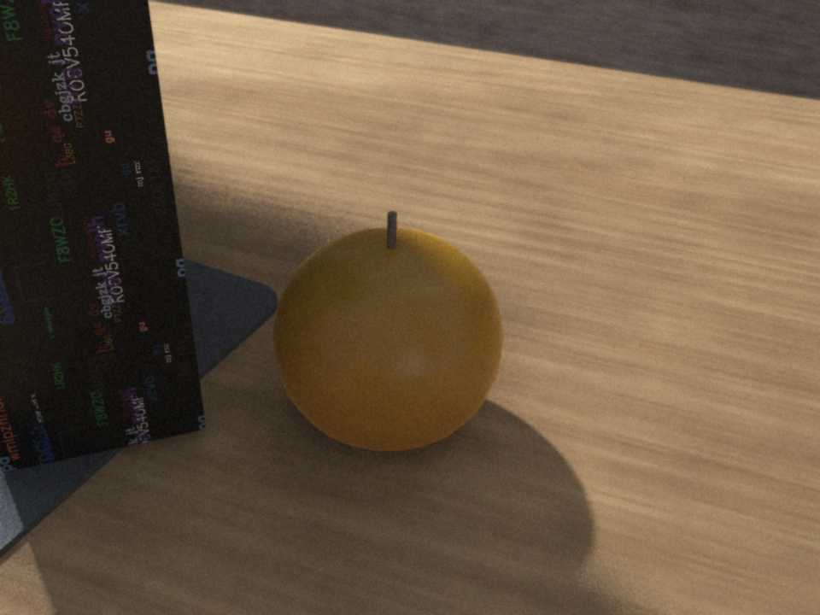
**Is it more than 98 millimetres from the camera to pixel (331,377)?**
yes

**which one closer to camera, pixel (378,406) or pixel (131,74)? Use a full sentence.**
Between pixel (378,406) and pixel (131,74), the lens is nearest to pixel (131,74).

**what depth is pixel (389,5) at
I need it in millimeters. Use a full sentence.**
In this image, the depth of pixel (389,5) is roughly 2660 millimetres.

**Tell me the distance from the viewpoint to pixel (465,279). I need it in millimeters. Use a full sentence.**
Pixel (465,279) lies at roughly 224 millimetres from the camera.

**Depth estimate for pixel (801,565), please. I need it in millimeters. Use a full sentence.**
The camera sees pixel (801,565) at a depth of 219 millimetres.

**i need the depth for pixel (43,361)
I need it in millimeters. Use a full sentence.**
The depth of pixel (43,361) is 216 millimetres.

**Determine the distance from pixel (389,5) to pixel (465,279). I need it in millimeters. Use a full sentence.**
Measured in 3D, the distance from pixel (389,5) to pixel (465,279) is 2616 millimetres.

